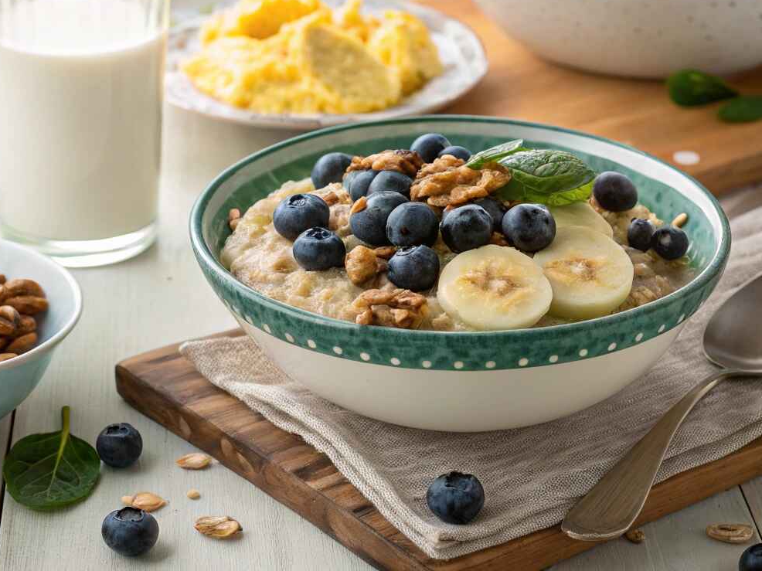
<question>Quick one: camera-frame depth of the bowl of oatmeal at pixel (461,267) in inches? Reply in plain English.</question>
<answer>The bowl of oatmeal at pixel (461,267) appears at a camera distance of 26.8 in.</answer>
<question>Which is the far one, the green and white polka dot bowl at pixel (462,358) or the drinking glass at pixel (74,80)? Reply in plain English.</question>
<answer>Measured from the camera, the farther of the green and white polka dot bowl at pixel (462,358) and the drinking glass at pixel (74,80) is the drinking glass.</answer>
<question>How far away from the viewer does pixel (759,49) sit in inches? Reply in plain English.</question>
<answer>The depth at pixel (759,49) is 37.9 in.</answer>
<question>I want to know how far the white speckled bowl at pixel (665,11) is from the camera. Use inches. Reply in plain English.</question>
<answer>Relative to the camera, the white speckled bowl at pixel (665,11) sits at a depth of 36.9 in.</answer>
